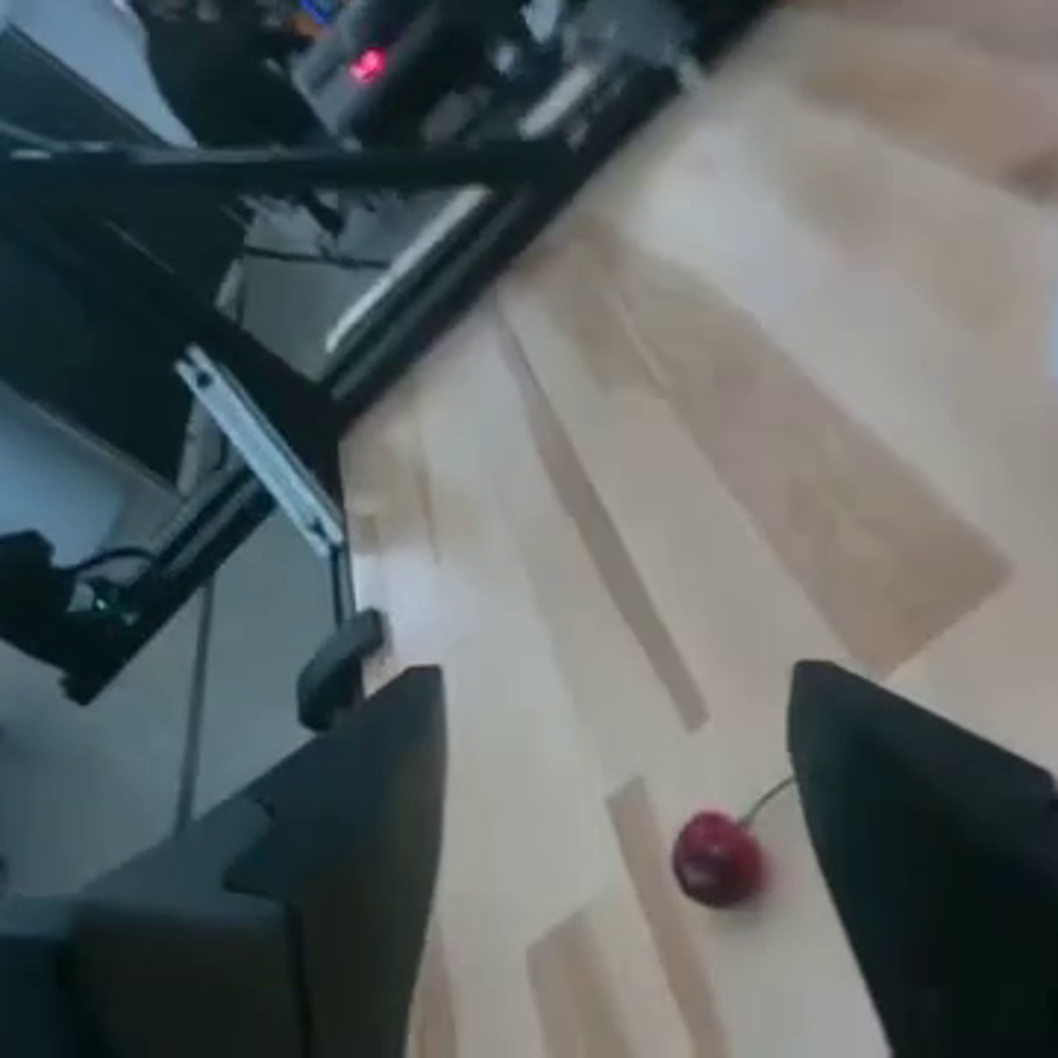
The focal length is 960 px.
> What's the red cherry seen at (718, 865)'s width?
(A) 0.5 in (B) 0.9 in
(B) 0.9 in
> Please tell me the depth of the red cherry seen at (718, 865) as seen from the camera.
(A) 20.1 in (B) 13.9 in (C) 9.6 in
(C) 9.6 in
